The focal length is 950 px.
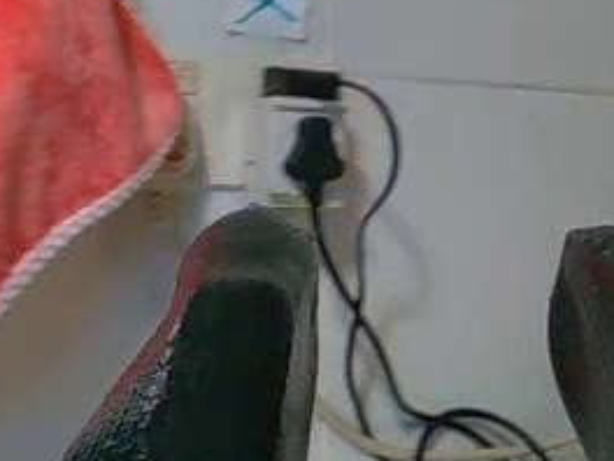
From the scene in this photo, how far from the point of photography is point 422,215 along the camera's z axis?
2.129 ft

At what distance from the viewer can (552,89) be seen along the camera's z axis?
2.308 ft

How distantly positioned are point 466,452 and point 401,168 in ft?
0.66

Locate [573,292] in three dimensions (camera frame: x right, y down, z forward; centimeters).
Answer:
(2.7, 0.6, 9.5)

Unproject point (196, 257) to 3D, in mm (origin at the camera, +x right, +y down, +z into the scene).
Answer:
(-10, 2, 84)

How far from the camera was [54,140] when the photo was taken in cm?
45.6

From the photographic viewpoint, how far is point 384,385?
63.8 cm

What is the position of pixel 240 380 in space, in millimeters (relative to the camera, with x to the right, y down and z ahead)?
(-4, 10, 65)

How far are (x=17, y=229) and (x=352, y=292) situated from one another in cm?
25.2

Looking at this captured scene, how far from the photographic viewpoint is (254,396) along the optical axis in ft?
0.21

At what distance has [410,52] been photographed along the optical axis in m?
0.65

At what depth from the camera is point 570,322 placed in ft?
0.32

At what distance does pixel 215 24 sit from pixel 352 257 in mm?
176

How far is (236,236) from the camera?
8.7 centimetres

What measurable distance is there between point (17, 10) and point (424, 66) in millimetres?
302

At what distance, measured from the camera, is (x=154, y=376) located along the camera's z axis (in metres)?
0.07
